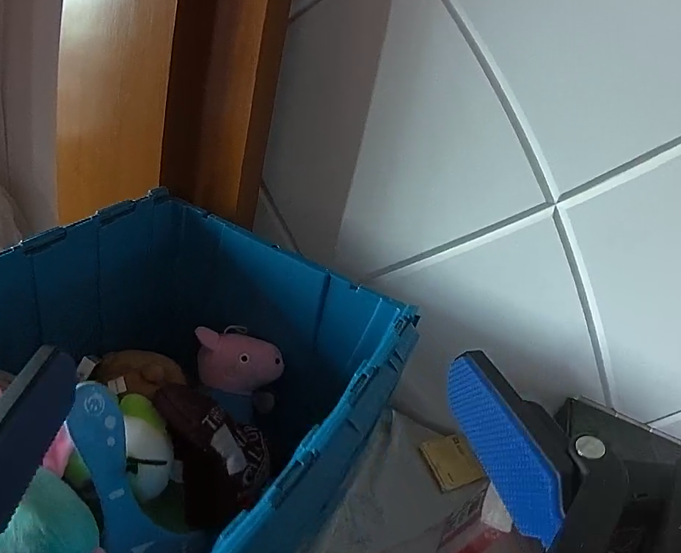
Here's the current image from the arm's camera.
Prompt: What's the distance between the spot at pixel (583, 389) and the spot at pixel (581, 444), in centimeters? Roughly is fine. Tell me briefly.
Response: About 68 cm.

Prompt: Please tell me the depth of the spot at pixel (583, 389) as seen from the camera. I need it in centimeters. Roughly is fine. Tell me briefly.
Response: 64 cm from the camera.

Prompt: I need the actual distance from the spot at pixel (83, 419) to the spot at pixel (47, 20), not the on-screen one. I need it in centimeters. Roughly is fine. Tell me briefly.
Response: Looks like 109 cm.

Prompt: Which one is closer to the lens, the spot at pixel (144, 255) or the spot at pixel (618, 145), in this image? Tell me briefly.
Response: Should be the spot at pixel (618, 145).

Prompt: How far is the spot at pixel (618, 145) away from the spot at pixel (478, 254), in centimeters? Roughly is fine. Tell me briefly.
Response: About 26 cm, straight-line.

